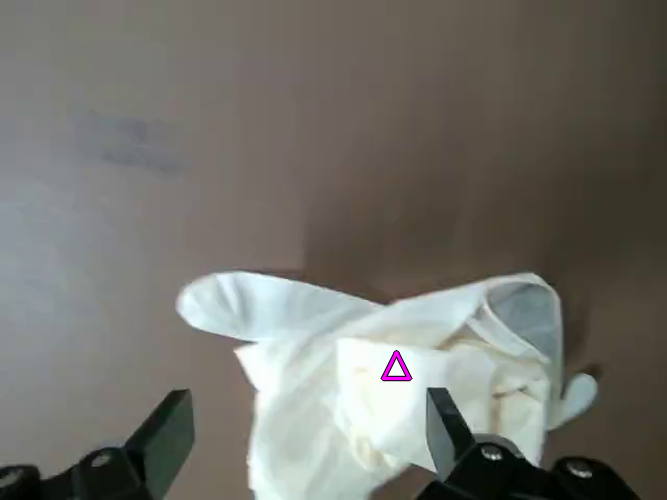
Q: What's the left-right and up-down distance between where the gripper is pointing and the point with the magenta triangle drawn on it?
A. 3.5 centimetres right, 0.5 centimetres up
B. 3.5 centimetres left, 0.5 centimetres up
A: A. 3.5 centimetres right, 0.5 centimetres up
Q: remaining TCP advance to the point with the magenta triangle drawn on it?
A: 1.5 centimetres
